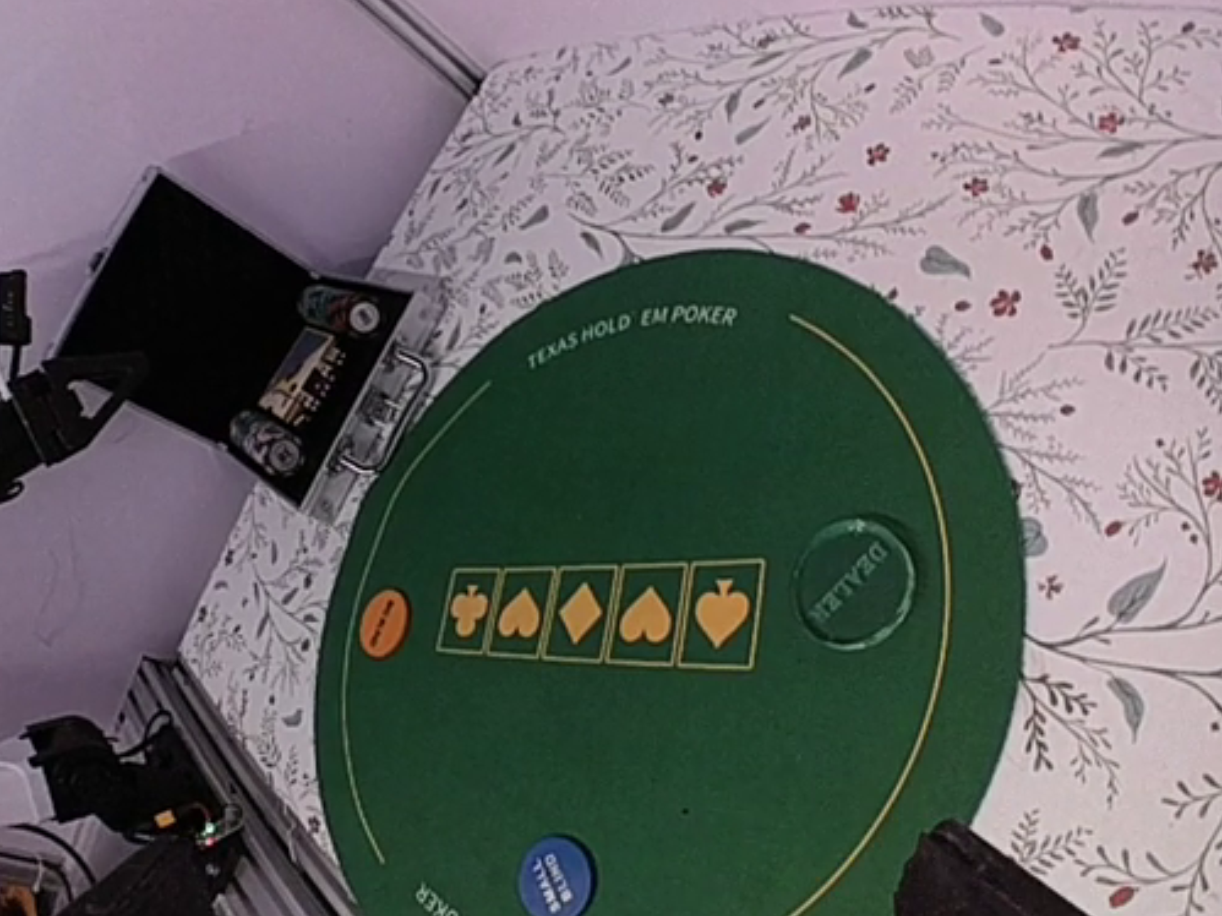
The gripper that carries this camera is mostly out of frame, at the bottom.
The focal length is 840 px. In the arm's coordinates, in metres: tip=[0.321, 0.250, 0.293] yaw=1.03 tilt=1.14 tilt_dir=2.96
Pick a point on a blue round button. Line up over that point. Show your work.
Blue round button: at (554, 870)
Going straight down, the gripper lands at: (980, 880)
Error right in the picture ≈ -0.214 m
Error up in the picture ≈ 0.035 m
Picture right, in the arm's axes = (cos(yaw), sin(yaw)) = (cos(1.03), sin(1.03)) = (0.515, 0.857)
Picture up, in the arm's axes = (-sin(yaw), cos(yaw)) = (-0.857, 0.515)
Move = error right × picture right + error up × picture up = -0.214 × (0.515, 0.857) + 0.035 × (-0.857, 0.515) = (-0.140, -0.165) m
Goal = tip + move = (0.321, 0.250) + (-0.140, -0.165) = (0.181, 0.085) m
Distance to move = √((-0.140)² + (-0.165)²) = 0.216 m
Lined up already (within 0.02 m)? 0.216 ≥ 0.02, so no
